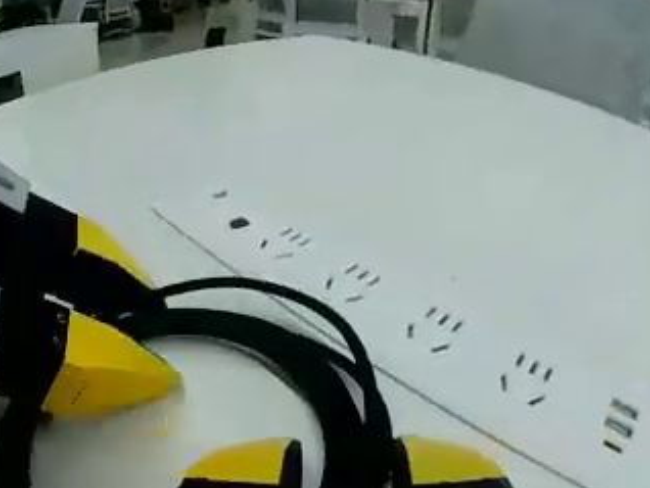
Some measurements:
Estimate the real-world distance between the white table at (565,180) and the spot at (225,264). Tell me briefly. About 0.263 meters, straight-line.
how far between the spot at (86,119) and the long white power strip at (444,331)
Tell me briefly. approx 0.394 meters
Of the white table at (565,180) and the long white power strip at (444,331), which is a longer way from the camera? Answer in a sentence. The white table sits farther back.
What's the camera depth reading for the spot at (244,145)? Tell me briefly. Approximately 0.318 meters.
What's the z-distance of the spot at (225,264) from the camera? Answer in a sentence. That's 0.200 meters.
